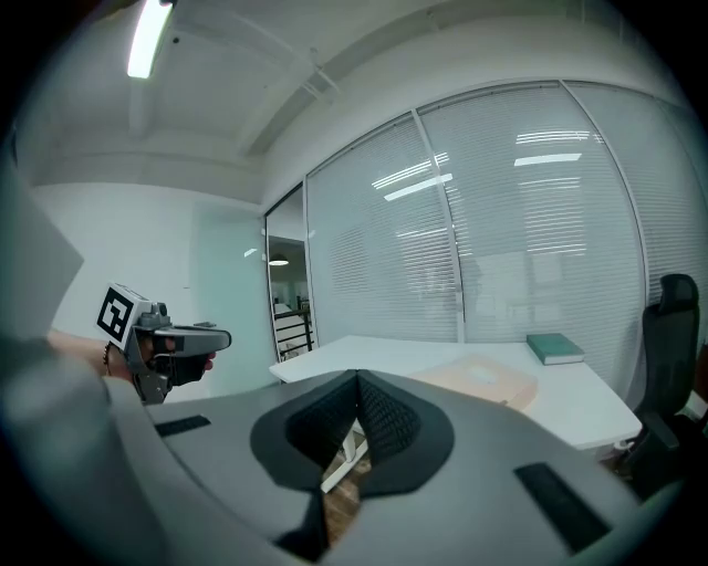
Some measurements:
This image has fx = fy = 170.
> How far from the camera would you say point (299, 265) is? (in cm) Answer in JSON.
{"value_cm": 227}
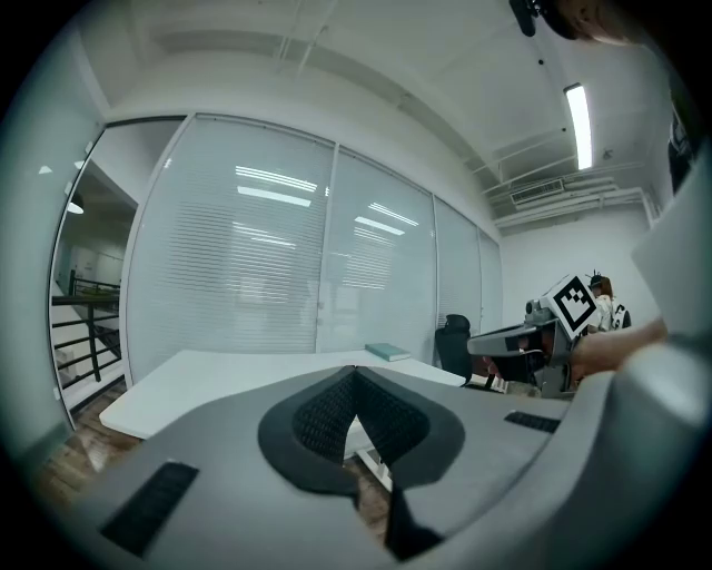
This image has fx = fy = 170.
> How far from the camera would you say point (448, 188) is? (in cm) Answer in JSON.
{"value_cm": 181}
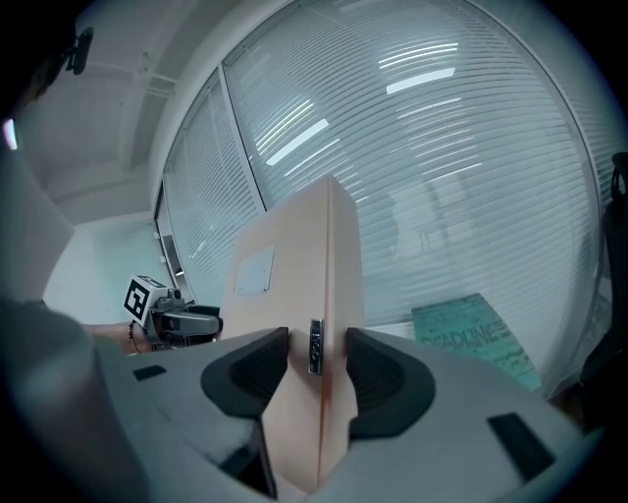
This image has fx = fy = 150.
> How far from the camera would you say point (405, 238) is? (in cm) Answer in JSON.
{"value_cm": 31}
